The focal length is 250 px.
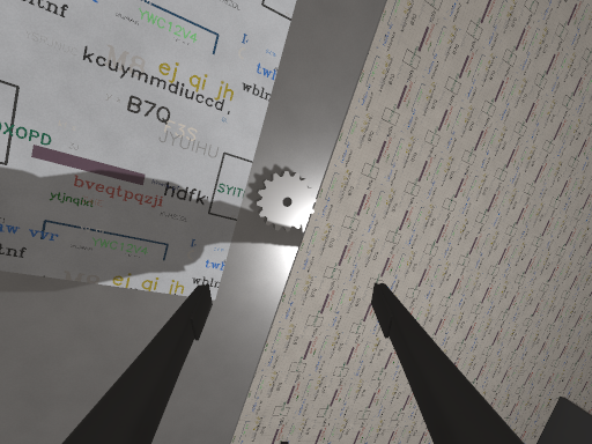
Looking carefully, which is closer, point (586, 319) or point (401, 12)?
point (401, 12)

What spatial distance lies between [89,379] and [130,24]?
210mm

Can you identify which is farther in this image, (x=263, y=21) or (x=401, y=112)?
(x=401, y=112)

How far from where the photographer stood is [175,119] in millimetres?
145

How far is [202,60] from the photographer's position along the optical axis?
0.468ft

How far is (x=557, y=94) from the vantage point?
1101 millimetres

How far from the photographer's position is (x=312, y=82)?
16.2 centimetres

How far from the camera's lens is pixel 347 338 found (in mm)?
1050

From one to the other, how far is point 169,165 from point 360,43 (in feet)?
0.47

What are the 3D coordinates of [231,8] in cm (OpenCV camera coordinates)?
(-3.6, -12.0, 14.2)

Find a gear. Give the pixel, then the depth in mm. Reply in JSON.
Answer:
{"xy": [295, 202], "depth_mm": 164}

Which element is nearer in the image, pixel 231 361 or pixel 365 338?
pixel 231 361

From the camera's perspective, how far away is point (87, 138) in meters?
0.14

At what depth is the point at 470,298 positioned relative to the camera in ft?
3.95

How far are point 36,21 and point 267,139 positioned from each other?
0.400 ft

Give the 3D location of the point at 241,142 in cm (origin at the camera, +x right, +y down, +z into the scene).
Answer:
(-3.4, -4.9, 15.7)

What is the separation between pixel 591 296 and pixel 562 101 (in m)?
1.17

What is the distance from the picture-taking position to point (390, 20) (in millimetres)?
839
